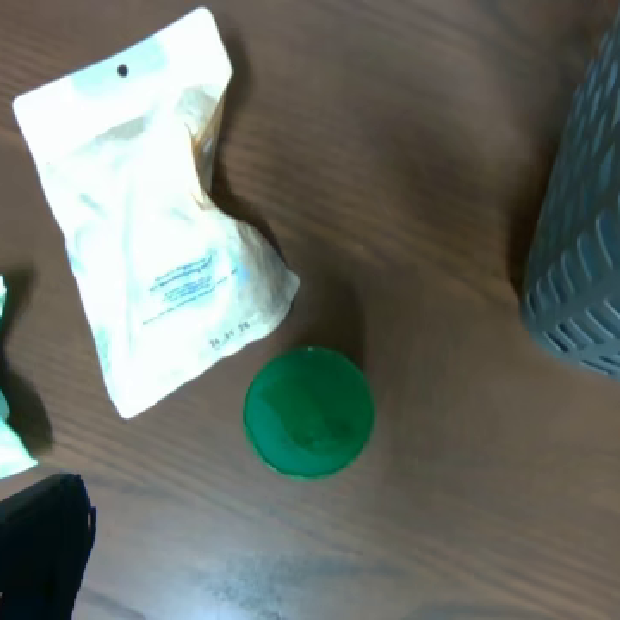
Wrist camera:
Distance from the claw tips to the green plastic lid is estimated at 19 centimeters.
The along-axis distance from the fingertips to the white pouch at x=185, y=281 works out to 23 centimeters.
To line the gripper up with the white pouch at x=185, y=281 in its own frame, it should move 11 centimeters to the left and 6 centimeters down.
